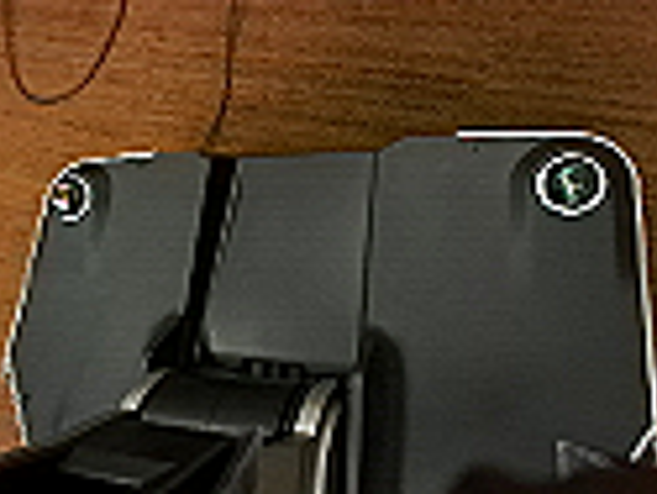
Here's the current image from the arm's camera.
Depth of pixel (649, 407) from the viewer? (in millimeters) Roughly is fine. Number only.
359
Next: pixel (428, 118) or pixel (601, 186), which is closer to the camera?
pixel (601, 186)
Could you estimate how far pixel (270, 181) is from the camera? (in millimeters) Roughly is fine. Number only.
559
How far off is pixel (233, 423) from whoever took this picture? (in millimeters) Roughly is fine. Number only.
355
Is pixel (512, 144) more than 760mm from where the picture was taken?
No
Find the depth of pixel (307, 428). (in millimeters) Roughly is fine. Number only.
340
